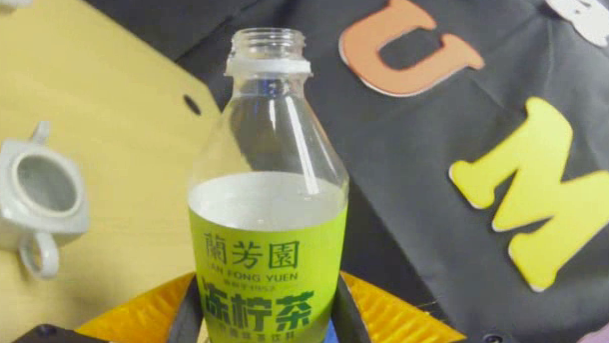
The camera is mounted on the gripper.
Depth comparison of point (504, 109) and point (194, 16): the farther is point (194, 16).
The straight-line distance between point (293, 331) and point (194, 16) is 97.7 centimeters.
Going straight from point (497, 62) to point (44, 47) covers 95.7 centimeters.
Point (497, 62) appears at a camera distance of 63.5 centimeters.
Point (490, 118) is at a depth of 59.9 centimeters.
